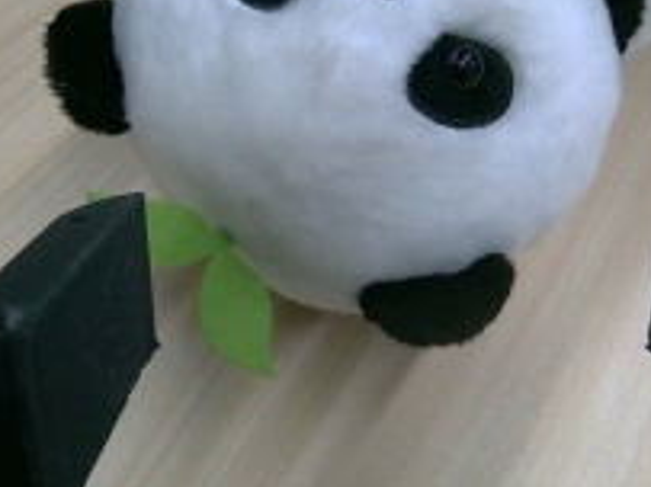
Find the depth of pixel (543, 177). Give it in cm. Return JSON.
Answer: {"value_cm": 15.4}
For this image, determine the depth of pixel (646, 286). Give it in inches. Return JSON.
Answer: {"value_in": 9.1}
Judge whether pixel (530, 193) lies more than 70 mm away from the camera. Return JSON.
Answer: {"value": true}
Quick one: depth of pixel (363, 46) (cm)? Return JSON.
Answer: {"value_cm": 14.1}
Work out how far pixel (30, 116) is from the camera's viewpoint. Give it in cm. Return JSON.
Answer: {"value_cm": 25.4}
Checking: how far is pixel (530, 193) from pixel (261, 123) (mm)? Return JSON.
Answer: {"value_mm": 62}
